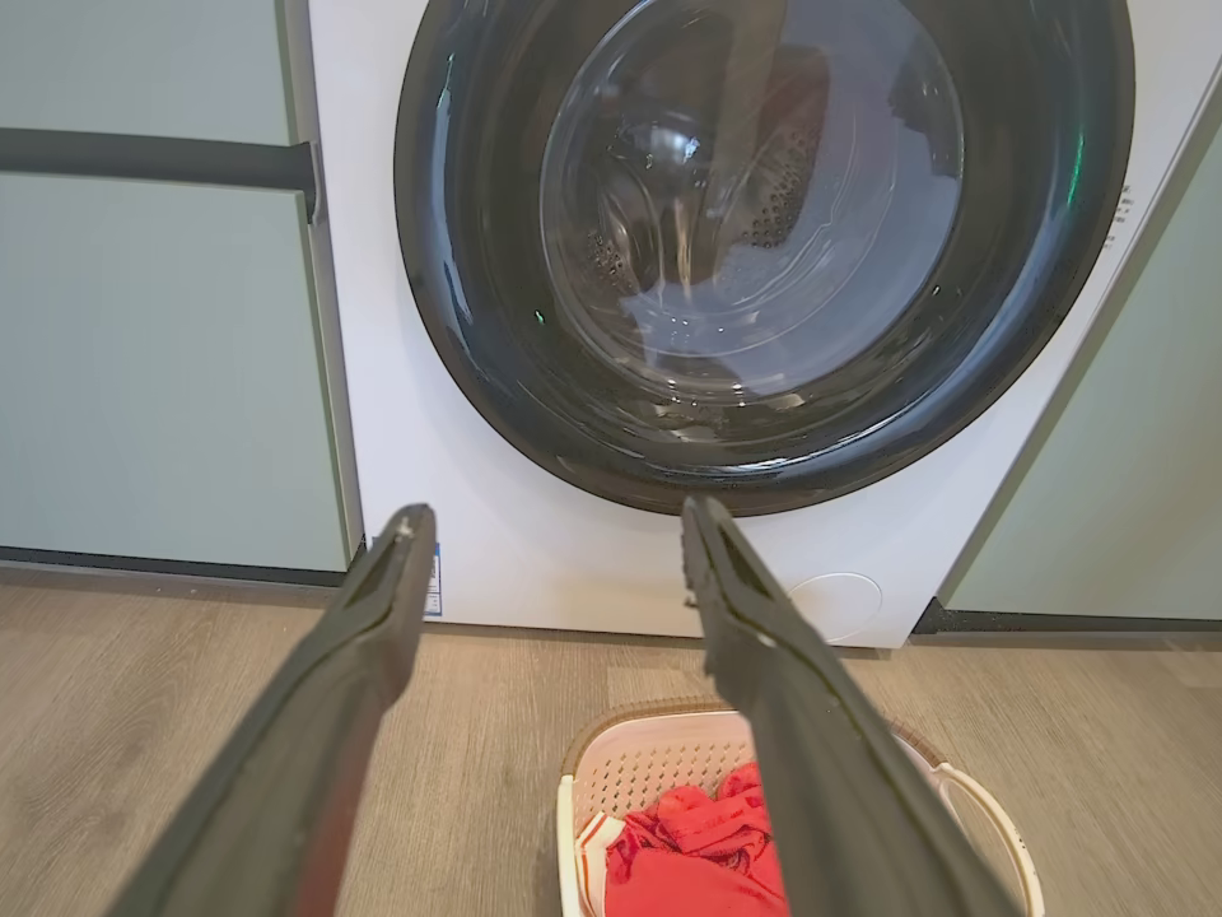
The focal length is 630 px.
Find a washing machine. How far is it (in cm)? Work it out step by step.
Location: (733, 227)
Edges: (339, 323), (1090, 323)
Apparent span = 1090 - 339 = 751 px
Actual span: about 59.5 cm
Depth = focal length * actual span / apparent span = 630 * 59.5 / 751 = 49.9 cm
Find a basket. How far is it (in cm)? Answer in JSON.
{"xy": [660, 746], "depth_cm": 49.3}
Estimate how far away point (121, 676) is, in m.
0.625
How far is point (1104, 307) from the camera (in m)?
0.493
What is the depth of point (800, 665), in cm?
7.2
